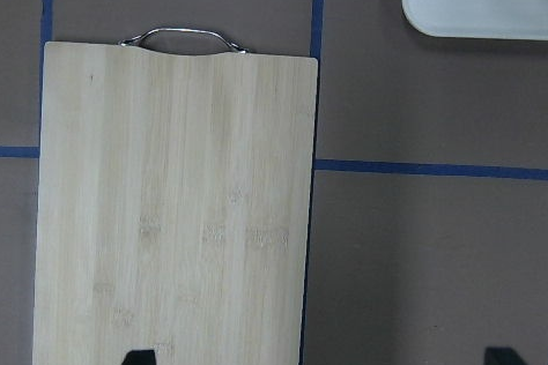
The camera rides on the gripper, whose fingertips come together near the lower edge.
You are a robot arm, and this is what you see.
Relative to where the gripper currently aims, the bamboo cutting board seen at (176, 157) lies 4.0 inches left and 1.3 inches up.
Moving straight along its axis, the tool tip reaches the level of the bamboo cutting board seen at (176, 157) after 12.8 inches.
